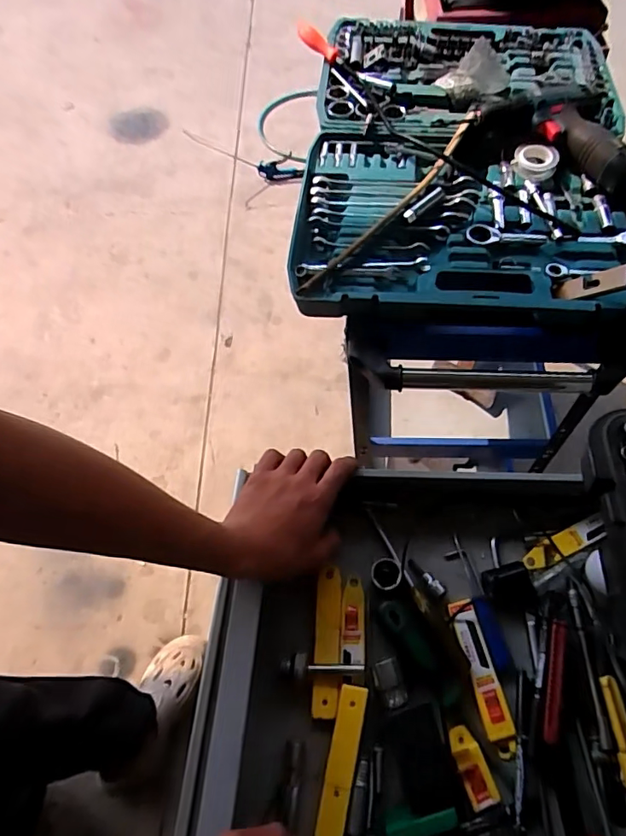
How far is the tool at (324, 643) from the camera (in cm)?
48.1
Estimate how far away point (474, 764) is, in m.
0.426
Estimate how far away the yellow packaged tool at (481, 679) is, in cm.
46.5
